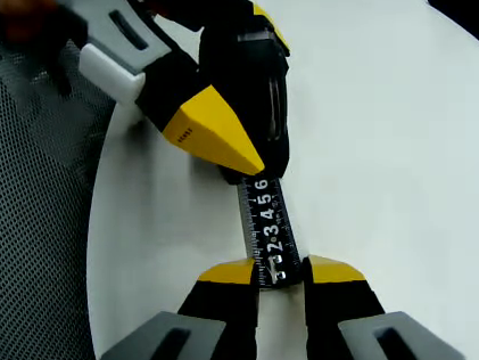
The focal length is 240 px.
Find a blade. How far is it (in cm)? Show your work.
Pixel: (267, 220)
Edge pixels: (246, 237), (290, 226)
Size in the image = sqrt((290 - 246)^2 + (237 - 226)^2) = 45 px
Physical size ≈ 2.5 cm
Depth = focal length * physical size / size in the image = 240 * 2.5 / 45 = 13.3 cm
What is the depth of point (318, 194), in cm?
15.1
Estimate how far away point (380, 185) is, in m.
0.15
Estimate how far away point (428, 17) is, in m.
0.33
